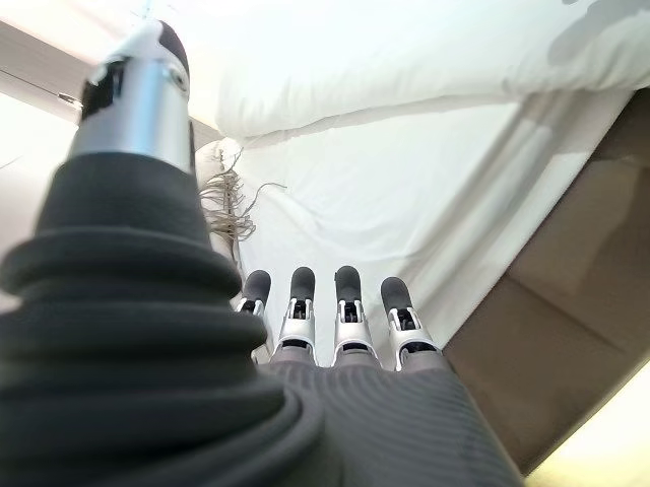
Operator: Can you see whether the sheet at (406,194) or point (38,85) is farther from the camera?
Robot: point (38,85)
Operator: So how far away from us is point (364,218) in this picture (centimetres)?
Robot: ~51.6 cm
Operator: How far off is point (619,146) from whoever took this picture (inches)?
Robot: ~16.4 in
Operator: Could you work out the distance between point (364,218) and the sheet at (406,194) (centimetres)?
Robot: ~8.0 cm
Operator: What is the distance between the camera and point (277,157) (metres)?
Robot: ~0.914 m
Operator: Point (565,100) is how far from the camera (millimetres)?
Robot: ~392 mm
